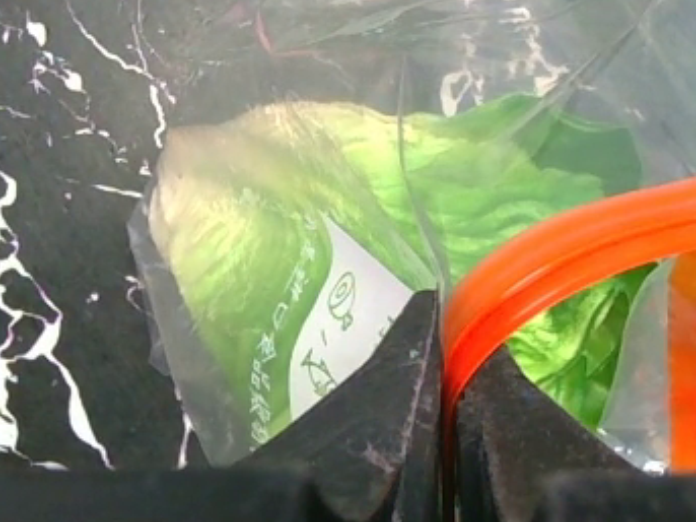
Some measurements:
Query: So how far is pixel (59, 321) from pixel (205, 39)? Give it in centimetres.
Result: 12.1 cm
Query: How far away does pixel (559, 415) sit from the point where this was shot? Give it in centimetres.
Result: 9.0 cm
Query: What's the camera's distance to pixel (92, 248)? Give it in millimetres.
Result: 348 mm
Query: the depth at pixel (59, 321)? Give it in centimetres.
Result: 34.9 cm
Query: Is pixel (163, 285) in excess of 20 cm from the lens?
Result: yes
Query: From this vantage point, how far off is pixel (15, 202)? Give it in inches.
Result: 13.5 in
